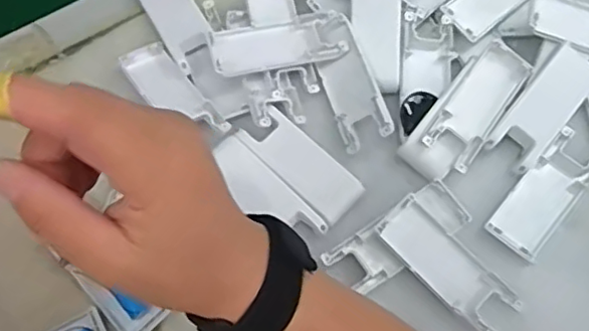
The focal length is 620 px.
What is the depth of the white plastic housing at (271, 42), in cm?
49.2
